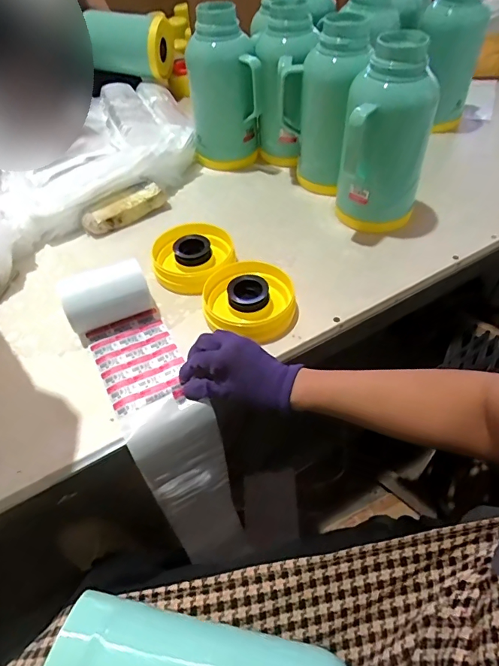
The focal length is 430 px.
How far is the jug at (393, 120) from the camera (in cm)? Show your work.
Edge pixels: (410, 30), (361, 232)
True size ~ 31.5 cm
Size in the image = sqrt((410 - 361)**2 + (232 - 30)**2) = 208 px
Depth = focal length * true size / size in the image = 430 * 31.5 / 208 = 65.1 cm
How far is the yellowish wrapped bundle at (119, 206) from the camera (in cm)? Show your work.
Edge pixels: (83, 228), (163, 190)
True size ~ 16.0 cm
Size in the image = sqrt((163 - 83)**2 + (228 - 190)**2) = 89 px
Depth = focal length * true size / size in the image = 430 * 16.0 / 89 = 77.3 cm
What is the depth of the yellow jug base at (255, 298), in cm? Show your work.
Edge pixels: (202, 303), (297, 303)
True size ~ 13.4 cm
Size in the image = 297 - 202 = 95 px
Depth = focal length * true size / size in the image = 430 * 13.4 / 95 = 60.7 cm
